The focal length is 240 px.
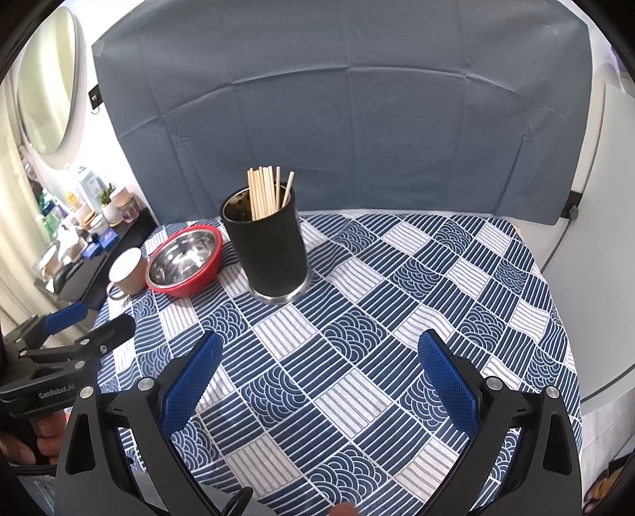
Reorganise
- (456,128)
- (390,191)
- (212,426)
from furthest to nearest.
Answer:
(390,191) → (456,128) → (212,426)

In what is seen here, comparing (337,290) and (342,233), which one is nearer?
(337,290)

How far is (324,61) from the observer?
11.89 inches

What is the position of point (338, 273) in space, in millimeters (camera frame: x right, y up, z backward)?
(37, -15, -422)

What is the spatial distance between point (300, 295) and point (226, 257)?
193 millimetres

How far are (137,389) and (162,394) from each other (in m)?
0.010

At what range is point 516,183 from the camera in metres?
0.395

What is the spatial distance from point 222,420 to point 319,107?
521mm

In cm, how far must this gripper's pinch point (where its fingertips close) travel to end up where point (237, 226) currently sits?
21.1

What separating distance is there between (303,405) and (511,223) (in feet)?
1.932

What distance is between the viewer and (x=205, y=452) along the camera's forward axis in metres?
0.233

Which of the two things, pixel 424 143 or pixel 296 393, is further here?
pixel 424 143

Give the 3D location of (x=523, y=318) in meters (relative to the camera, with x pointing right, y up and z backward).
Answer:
(0.358, -0.094, -0.303)

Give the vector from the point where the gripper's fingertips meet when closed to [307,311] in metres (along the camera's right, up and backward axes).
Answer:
(-0.016, -0.037, -0.251)

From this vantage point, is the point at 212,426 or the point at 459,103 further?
the point at 459,103

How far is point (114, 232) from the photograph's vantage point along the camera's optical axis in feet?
1.664

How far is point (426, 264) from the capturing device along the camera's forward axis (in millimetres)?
418

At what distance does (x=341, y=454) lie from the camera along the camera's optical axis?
229 millimetres

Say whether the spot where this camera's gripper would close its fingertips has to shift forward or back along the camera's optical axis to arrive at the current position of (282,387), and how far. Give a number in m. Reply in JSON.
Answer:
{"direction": "forward", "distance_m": 0.170}

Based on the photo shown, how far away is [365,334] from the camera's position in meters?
0.342

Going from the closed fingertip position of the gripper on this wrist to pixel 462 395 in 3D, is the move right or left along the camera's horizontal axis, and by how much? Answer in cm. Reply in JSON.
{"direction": "right", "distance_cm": 5.2}

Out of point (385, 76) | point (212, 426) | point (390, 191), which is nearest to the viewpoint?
point (212, 426)

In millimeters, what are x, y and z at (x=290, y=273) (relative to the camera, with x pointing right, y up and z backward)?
(-40, -13, -370)

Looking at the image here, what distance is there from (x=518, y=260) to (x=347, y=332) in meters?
0.396

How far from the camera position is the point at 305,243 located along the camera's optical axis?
1.609ft

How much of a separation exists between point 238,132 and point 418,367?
51.3cm

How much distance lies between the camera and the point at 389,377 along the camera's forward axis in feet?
0.955
